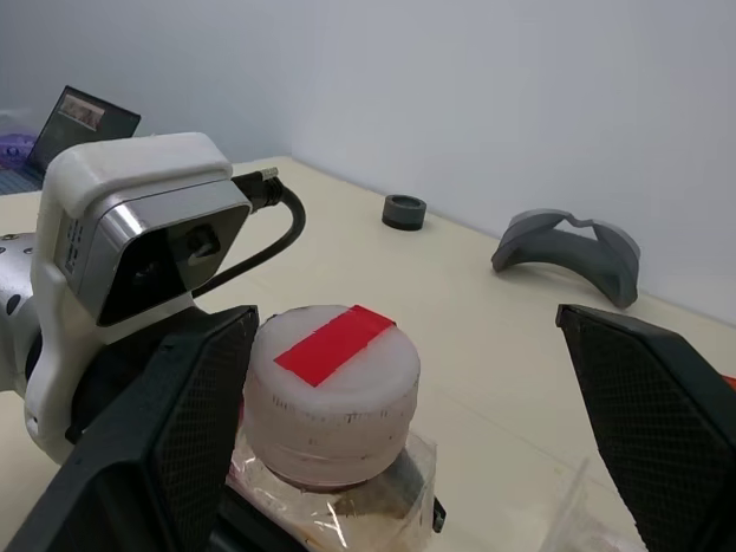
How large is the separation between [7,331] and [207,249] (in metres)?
0.09

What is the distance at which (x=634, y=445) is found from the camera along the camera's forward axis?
7.5 cm

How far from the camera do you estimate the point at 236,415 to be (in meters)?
0.09

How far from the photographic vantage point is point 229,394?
0.08 meters

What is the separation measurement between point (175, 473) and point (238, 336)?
0.03 m

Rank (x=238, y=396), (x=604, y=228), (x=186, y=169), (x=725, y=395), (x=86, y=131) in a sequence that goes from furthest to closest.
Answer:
(x=86, y=131)
(x=604, y=228)
(x=186, y=169)
(x=238, y=396)
(x=725, y=395)

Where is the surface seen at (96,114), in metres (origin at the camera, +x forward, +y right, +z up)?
(0.905, -0.541, 0.323)

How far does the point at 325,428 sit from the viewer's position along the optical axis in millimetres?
98

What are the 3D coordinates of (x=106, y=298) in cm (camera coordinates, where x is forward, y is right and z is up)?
(11.6, -6.6, -0.6)

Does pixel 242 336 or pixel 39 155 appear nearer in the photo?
pixel 242 336

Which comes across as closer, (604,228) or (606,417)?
(606,417)

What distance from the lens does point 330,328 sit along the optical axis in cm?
12.0

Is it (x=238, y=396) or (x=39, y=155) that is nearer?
(x=238, y=396)

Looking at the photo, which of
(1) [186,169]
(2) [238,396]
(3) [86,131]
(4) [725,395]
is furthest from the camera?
(3) [86,131]

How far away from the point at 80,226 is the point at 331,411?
75 millimetres

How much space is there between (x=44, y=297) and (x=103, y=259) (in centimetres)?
3.3

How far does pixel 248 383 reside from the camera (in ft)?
0.35

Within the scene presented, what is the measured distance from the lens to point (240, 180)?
0.16 metres

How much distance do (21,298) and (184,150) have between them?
91 mm

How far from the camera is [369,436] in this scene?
10.1 centimetres

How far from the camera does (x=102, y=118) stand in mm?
904

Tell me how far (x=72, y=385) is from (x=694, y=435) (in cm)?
15.8

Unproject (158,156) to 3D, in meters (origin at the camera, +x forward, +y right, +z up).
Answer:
(0.121, -0.055, 0.032)
